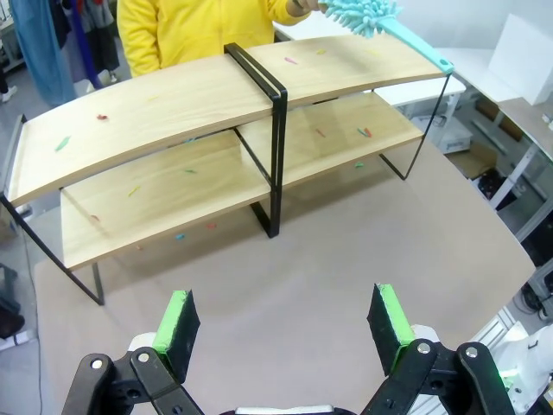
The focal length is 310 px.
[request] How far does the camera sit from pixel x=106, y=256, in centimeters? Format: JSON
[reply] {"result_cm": 47.7}
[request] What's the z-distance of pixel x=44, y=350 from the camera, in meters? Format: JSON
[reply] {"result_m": 0.497}
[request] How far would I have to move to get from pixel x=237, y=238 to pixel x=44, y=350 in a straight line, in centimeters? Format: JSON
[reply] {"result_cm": 51.6}
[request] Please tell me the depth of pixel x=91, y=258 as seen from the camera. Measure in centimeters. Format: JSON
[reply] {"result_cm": 46.3}
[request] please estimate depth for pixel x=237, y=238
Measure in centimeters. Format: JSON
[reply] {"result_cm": 68.9}
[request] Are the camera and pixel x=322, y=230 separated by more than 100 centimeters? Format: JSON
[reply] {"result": false}
